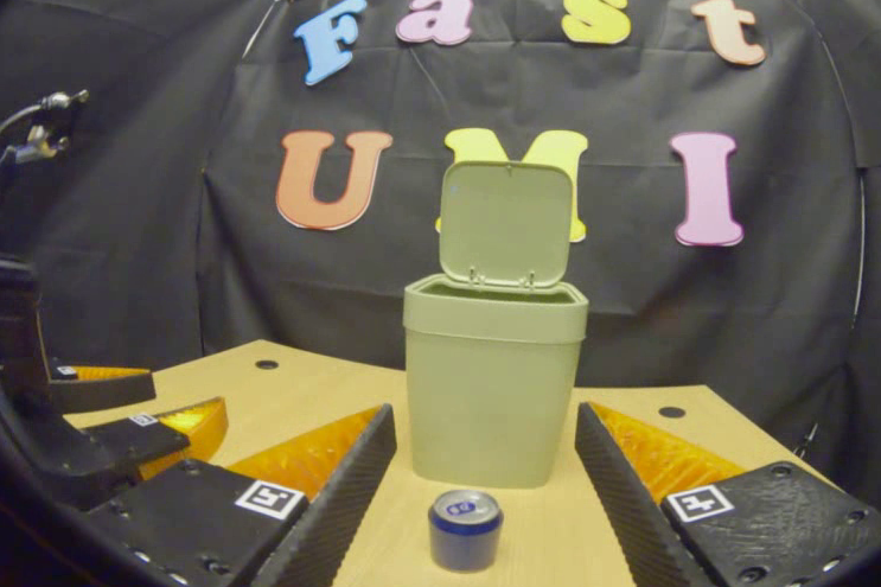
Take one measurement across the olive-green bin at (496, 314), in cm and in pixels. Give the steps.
Actual span ≈ 18.9 cm
Edge pixels: (404, 324), (585, 324)
Span in the image = 585 - 404 = 181 px
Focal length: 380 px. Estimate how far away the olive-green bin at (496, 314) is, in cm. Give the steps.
Depth = focal length * actual span / span in the image = 380 * 18.9 / 181 = 39.7 cm
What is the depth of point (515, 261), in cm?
56.3
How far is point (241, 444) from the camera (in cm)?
38.1
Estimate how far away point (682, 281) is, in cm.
77.7
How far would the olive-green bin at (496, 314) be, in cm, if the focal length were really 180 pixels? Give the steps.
Depth = focal length * actual span / span in the image = 180 * 18.9 / 181 = 18.8 cm
